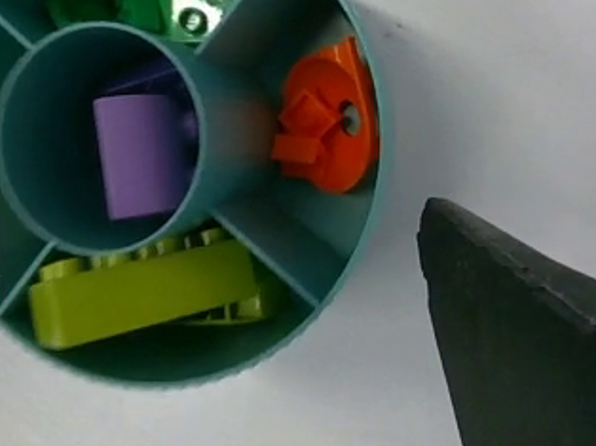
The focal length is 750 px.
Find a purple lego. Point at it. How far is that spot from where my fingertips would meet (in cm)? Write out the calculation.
Where the fingertips would meet: pixel (202, 214), depth ~ 14.9 cm
Purple lego: pixel (141, 126), depth ~ 19.2 cm
Ahead = object depth - fingertip depth = 19.2 - 14.9 = 4.3 cm
Right of the fingertips ~ -1.7 cm
Down from the fingertips ~ -1.7 cm
Total distance = sqrt(ahead**2 + right**2 + down**2) = sqrt(4.3**2 + (-1.7)**2 + (-1.7)**2) = 4.9 cm
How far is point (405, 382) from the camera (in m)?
0.29
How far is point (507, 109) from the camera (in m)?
0.28
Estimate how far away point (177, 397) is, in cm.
31.4
